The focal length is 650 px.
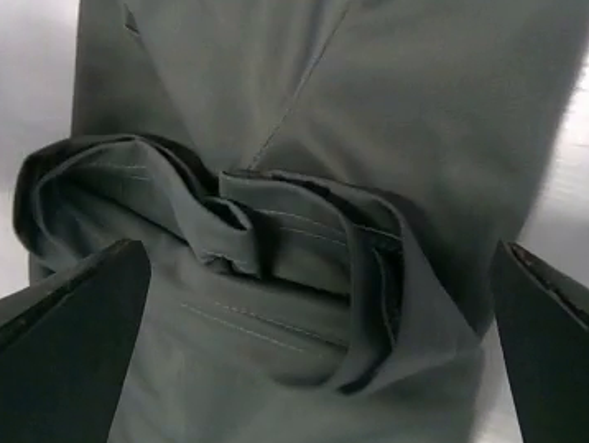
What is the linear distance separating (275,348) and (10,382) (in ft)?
0.50

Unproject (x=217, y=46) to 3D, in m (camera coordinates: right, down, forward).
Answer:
(-0.029, -0.068, 0.250)

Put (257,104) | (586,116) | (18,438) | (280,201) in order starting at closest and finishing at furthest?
(18,438), (586,116), (280,201), (257,104)

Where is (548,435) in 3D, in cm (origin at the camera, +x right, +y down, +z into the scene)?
(4.4, 3.7, 10.9)

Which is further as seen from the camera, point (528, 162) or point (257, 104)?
point (257, 104)

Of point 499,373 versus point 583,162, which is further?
point 499,373

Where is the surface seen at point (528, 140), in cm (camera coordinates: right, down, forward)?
(7.5, -2.6, 20.0)

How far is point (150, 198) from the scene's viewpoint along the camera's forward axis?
0.865 ft

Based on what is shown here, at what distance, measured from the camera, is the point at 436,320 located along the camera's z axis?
0.19 metres

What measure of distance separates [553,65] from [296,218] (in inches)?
3.80

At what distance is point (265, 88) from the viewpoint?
0.797ft

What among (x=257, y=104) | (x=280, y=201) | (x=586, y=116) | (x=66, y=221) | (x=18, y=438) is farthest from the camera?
(x=66, y=221)

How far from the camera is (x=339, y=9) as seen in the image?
0.22m

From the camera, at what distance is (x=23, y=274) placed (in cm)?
33.4

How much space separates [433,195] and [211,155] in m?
0.09

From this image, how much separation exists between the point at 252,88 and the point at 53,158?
85 mm

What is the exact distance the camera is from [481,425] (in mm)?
230

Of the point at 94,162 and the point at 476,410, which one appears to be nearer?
the point at 476,410

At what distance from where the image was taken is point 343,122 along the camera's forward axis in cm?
22.9

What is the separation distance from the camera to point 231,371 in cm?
25.9

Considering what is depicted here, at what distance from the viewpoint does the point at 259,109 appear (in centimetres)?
24.6

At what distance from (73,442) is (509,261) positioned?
91 mm

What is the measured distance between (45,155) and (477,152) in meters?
0.17
